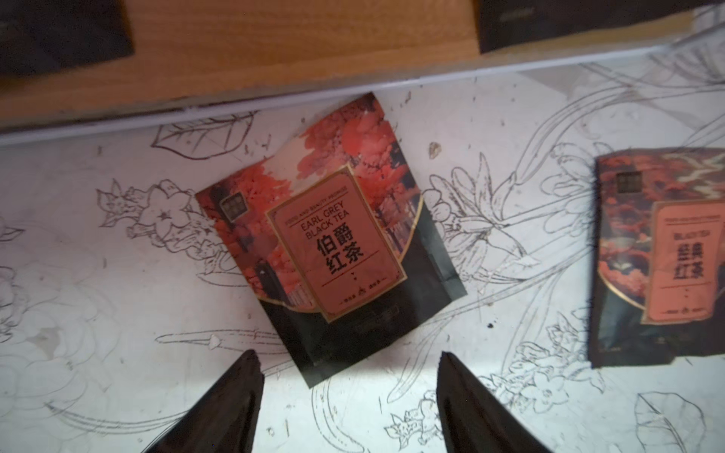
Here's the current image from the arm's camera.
Could you check if the point at (x=79, y=96) is closer to the camera than 40 mm? Write 1 for yes and 0 for no.

0

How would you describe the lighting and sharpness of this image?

The image is somewhat dim and slightly soft, with darker areas towards the edges.

Give the depth of the point at (x=309, y=310) relative to the camera. Answer in a sentence.

The estimated depth of the point at (x=309, y=310) from the camera is 106 mm.

Can you tell how far the Earl Grey bag located at (x=329, y=239) is from the camera? Answer in a sentence.

The distance from the camera to the Earl Grey bag located at (x=329, y=239) is 102 mm.

From the Earl Grey bag located at (x=329, y=239), how far is the point at (x=309, y=310)? Answer in a sentence.

The real-world distance between the Earl Grey bag located at (x=329, y=239) and the point at (x=309, y=310) is approximately 29 mm.

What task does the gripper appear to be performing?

Apparently approaching a tea packet to pick it up.

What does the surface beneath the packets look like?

It is a whitish surface decorated with line drawings of flowers and leaves.

